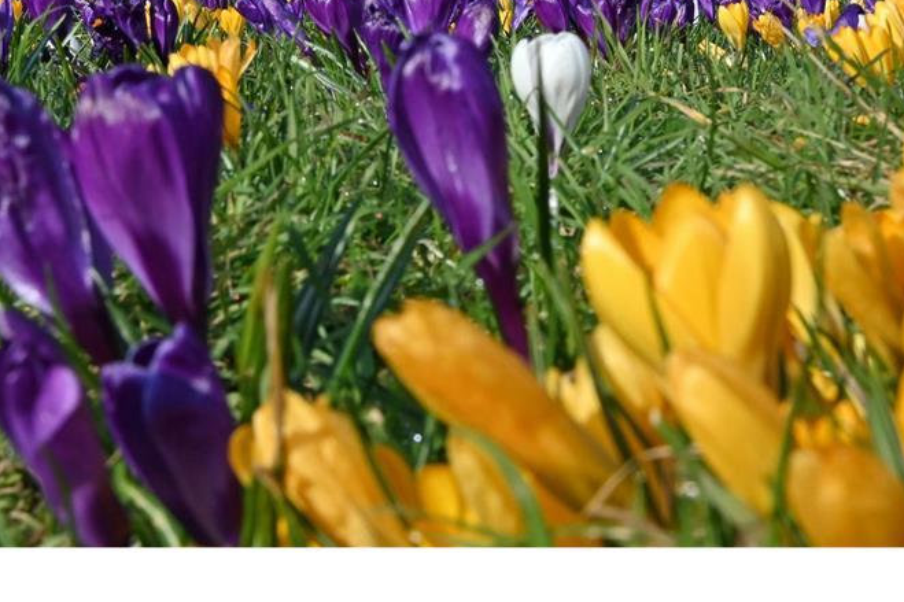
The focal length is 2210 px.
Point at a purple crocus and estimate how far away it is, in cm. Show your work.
Location: (461, 158)
Opposite edges: (420, 36), (524, 355)
Span in pixels = √((524 − 420)² + (355 − 36)²) = 336 px
True span ≈ 7.4 cm
Distance from the camera = focal length × true span ÷ span in pixels = 2210 × 7.4 ÷ 336 = 48.7 cm
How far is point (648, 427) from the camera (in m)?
0.473
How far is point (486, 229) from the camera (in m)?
0.490
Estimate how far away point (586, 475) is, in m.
0.469
